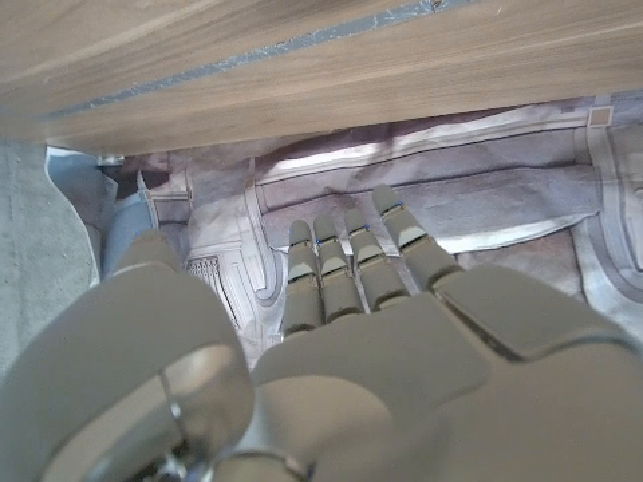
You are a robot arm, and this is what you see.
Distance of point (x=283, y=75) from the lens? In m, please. 0.359 m
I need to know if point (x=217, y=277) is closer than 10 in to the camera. Nope
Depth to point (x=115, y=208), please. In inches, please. 31.5 in
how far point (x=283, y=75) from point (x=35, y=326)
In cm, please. 81.5 cm
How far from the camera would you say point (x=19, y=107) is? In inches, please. 18.4 in
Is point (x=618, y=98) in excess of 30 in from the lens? Nope
